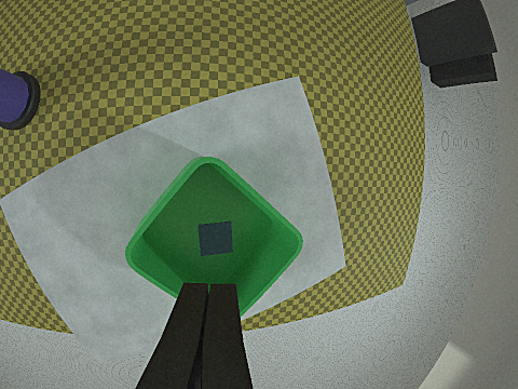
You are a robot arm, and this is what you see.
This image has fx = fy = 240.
The left/right displacement of the surface at (101, 62) relative to the tool tip is 7.0 inches to the left.
Depth aside, aligning with the surface at (75, 102) needs a move of 8.4 inches to the left and 4.3 inches up.
Measured along the approach axis, the fingertips are short of the tile located at (215, 238) by 9.0 inches.
Between the bin located at (210, 203) and the surface at (90, 283), my fingertips are closest to the bin located at (210, 203).
